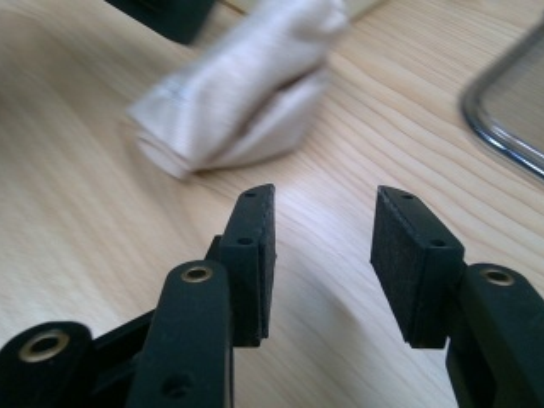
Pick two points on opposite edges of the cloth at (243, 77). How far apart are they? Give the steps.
True size ≈ 5.2 cm
Opposite edges: (214, 41), (298, 144)
Size in pixels = √((298 − 214)² + (144 − 41)²) = 133 px
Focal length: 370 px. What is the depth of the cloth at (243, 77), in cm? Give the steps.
Depth = focal length × true size / size in pixels = 370 × 5.2 / 133 = 14.5 cm
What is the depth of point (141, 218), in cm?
14.0
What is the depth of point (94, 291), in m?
0.123
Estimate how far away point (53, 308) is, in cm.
12.0
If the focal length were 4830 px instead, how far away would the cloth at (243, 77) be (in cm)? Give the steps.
Depth = focal length × true size / size in pixels = 4830 × 5.2 / 133 = 188.8 cm
